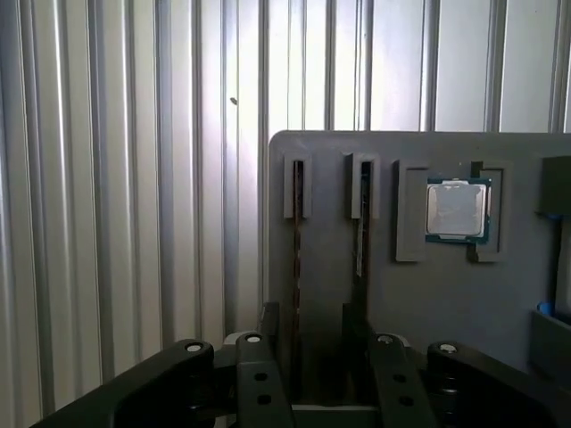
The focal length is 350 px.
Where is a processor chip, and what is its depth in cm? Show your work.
Position in the image: (457, 202)
Edge pixels: (457, 243), (458, 179)
Size in the image = √((458 − 457)² + (243 − 179)²) = 64 px
Real size ≈ 3.6 cm
Depth = focal length × real size / size in the image = 350 × 3.6 / 64 = 19.7 cm
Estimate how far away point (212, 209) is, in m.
0.216
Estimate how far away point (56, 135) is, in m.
0.212
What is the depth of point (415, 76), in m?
0.208
